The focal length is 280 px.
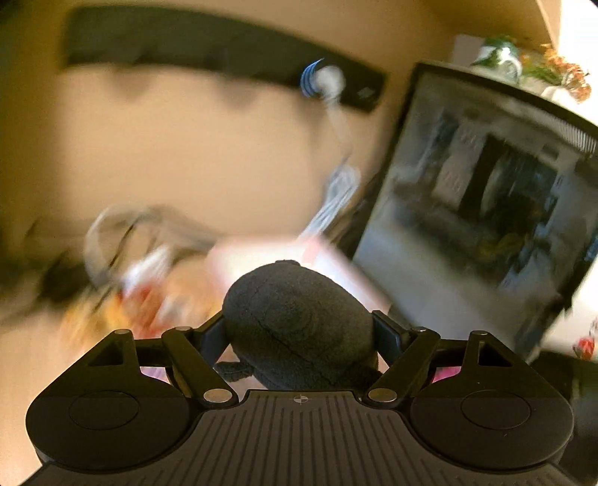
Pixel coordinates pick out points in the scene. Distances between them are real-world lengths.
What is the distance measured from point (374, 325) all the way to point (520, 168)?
13.63 inches

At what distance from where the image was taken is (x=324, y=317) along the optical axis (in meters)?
0.115

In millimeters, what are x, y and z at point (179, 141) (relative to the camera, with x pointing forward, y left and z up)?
(351, 170, 145)

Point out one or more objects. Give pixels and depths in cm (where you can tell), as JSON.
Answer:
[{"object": "pink box", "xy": [262, 258]}, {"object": "dark grey plush toy", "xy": [299, 322], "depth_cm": 11.3}]

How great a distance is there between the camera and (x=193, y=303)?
13.05 inches

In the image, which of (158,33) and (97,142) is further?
(97,142)

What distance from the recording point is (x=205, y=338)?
4.02 inches

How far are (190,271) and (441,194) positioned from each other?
394 millimetres

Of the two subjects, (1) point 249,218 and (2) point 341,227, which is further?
(2) point 341,227

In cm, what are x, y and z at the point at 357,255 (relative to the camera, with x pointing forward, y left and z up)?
(52.9, -10.6, -1.9)

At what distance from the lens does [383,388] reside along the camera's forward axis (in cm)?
6.3

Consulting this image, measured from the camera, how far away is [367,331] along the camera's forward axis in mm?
118

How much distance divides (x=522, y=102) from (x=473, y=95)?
3.23 inches

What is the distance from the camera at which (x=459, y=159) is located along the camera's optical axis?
366 mm

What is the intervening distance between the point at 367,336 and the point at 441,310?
0.348 m

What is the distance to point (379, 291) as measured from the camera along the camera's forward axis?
491 mm

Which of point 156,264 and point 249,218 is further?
point 249,218

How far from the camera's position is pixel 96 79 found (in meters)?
0.241
